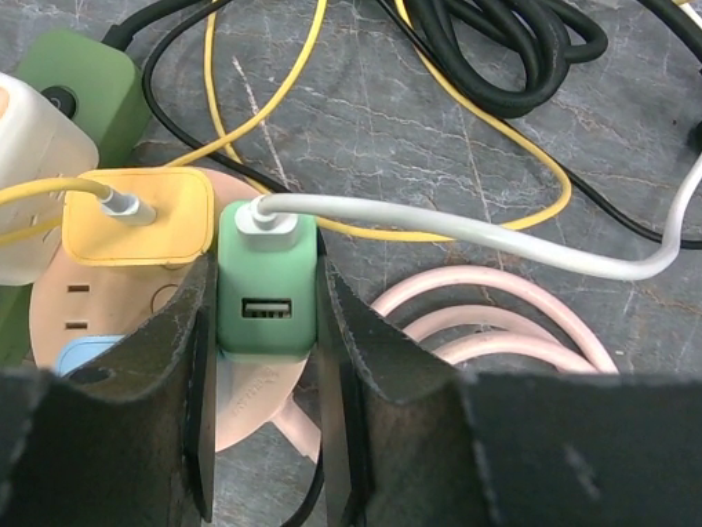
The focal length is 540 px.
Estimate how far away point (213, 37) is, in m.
0.233
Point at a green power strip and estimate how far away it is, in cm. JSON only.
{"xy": [65, 61], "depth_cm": 20.2}
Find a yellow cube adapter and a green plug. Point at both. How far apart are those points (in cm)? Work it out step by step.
Yellow cube adapter: pixel (102, 240), depth ~ 14.5 cm
Green plug: pixel (268, 264), depth ~ 13.2 cm
Gap across the image ~ 4.5 cm
Depth gap = 14.5 - 13.2 = 1.3 cm
Total distance = sqrt(gap across the image**2 + depth gap**2) = sqrt(4.5**2 + 1.3**2) = 4.7 cm
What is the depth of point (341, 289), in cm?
11.8
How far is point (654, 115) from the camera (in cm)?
22.2
